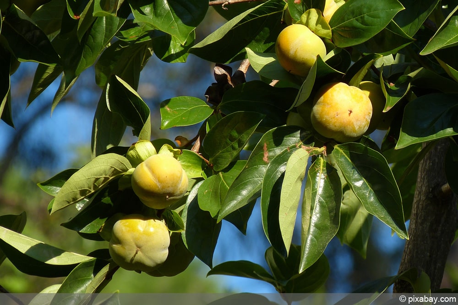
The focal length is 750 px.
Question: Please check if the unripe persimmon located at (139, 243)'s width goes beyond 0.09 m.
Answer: no

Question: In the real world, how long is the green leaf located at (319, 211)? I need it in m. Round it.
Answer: 0.11 m

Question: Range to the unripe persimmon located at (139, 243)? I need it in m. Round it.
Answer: 0.80 m

